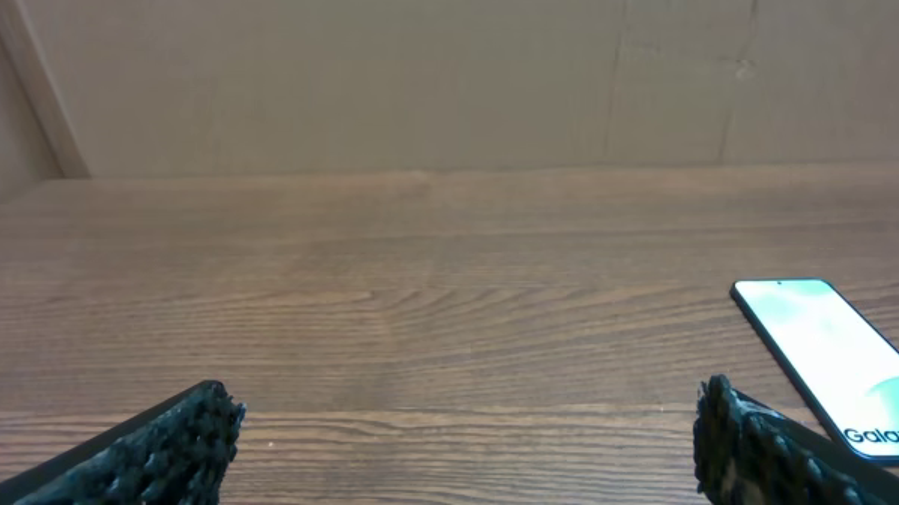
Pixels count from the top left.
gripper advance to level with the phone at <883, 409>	137 mm
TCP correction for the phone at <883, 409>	239 mm to the right, 142 mm down
